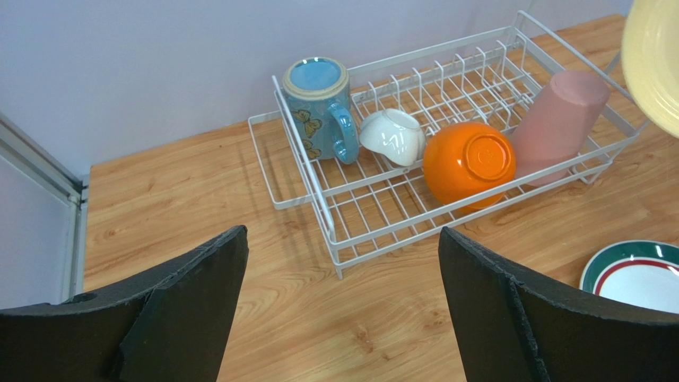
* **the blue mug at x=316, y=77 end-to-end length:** 14 cm
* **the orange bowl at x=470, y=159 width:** 10 cm
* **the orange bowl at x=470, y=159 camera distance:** 39 cm
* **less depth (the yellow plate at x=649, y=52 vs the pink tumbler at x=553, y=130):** the yellow plate
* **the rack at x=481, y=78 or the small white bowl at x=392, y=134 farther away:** the rack
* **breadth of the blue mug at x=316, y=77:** 7 cm
